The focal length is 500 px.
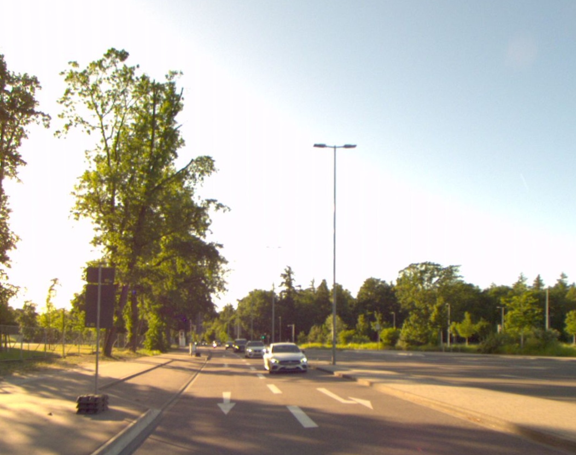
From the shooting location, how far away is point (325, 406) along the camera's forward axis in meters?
11.8

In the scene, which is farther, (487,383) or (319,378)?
(319,378)

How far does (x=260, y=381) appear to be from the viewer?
62.2ft

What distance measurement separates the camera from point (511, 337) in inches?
1832

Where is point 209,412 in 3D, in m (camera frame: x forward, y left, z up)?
(11.22, 1.90, -4.36)

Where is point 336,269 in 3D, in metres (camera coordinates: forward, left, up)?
(28.20, -2.56, -2.38)

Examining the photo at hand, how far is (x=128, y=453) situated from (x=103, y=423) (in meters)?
1.80

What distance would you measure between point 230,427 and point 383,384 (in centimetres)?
779

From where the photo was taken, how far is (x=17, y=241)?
102ft

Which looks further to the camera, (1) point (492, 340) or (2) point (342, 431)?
(1) point (492, 340)

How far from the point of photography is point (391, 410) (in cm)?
1081

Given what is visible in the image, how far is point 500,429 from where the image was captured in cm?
795

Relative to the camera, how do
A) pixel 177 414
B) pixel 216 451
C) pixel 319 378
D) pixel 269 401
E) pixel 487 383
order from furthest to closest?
1. pixel 319 378
2. pixel 487 383
3. pixel 269 401
4. pixel 177 414
5. pixel 216 451

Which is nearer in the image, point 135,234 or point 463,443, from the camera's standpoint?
point 463,443

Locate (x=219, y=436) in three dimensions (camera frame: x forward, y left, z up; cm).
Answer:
(816, 122, -364)

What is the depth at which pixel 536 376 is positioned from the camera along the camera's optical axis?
19459 millimetres

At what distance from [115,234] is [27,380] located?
18.1 meters

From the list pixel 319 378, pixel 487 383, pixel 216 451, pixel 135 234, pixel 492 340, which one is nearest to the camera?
pixel 216 451

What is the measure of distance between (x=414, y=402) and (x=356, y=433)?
3.85 m

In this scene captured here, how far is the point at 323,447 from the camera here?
7232 millimetres

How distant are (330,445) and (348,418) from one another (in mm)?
2635

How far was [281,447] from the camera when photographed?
7.31 metres

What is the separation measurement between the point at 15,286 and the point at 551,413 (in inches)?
1129
